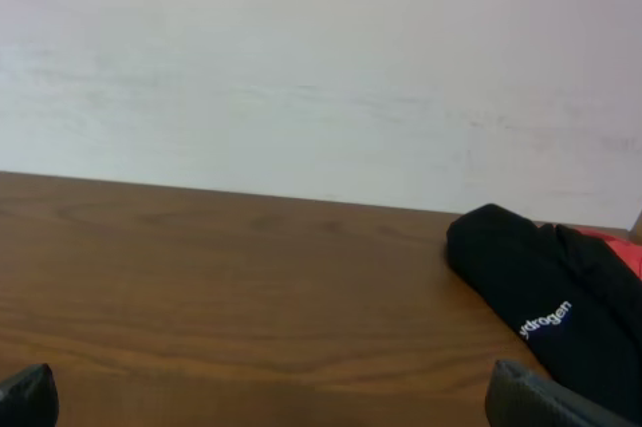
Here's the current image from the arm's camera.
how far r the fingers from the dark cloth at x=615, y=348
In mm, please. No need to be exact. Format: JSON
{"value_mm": 404}
